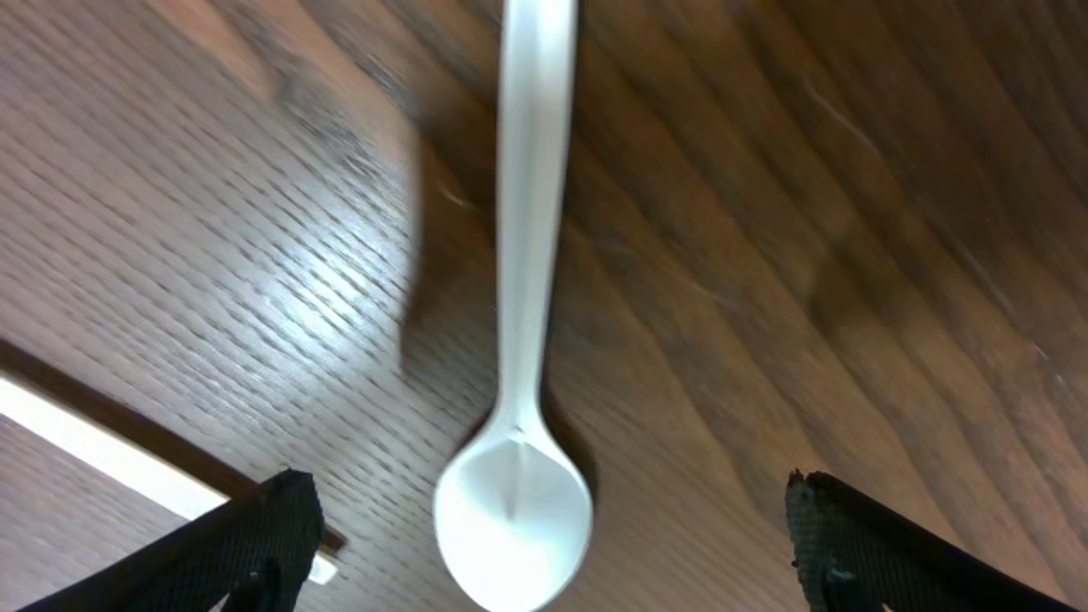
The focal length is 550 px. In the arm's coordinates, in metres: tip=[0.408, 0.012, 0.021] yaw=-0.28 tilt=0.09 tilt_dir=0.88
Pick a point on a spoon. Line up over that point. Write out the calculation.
Spoon: at (512, 493)
Where the gripper would land: (538, 408)
Gap right in the image ≈ -0.006 m
Gap up in the image ≈ -0.023 m
Image right, in the arm's axes = (cos(yaw), sin(yaw)) = (cos(-0.28), sin(-0.28)) = (0.961, -0.276)
Image up, in the arm's axes = (-sin(yaw), cos(yaw)) = (0.276, 0.961)
Move = gap right × image right + gap up × image up = -0.006 × (0.961, -0.276) + (-0.023) × (0.276, 0.961) = (-0.012, -0.020) m
Target = tip + move = (0.408, 0.012) + (-0.012, -0.020) = (0.396, -0.008) m
Distance to move = √((-0.012)² + (-0.020)²) = 0.023 m
Lined up already (within 0.02 m)? 0.023 ≥ 0.02, so no
